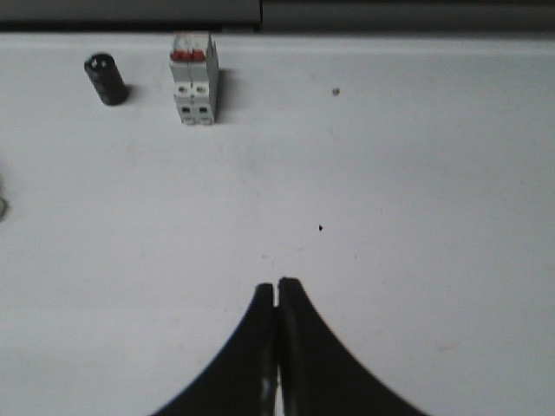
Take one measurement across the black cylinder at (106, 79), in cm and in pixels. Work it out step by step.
Physical span: about 2.8 cm
Edge pixels: (93, 86), (118, 73)
Apparent span = sqrt((118 - 93)^2 + (86 - 73)^2) = 28 px
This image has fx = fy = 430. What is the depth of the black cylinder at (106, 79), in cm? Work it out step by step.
Depth = focal length * physical span / apparent span = 430 * 2.8 / 28 = 43.0 cm
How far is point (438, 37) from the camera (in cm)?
52.5
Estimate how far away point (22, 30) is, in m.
0.543
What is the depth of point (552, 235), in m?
0.388
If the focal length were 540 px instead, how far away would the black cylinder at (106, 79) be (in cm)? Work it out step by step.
Depth = focal length * physical span / apparent span = 540 * 2.8 / 28 = 54.0 cm
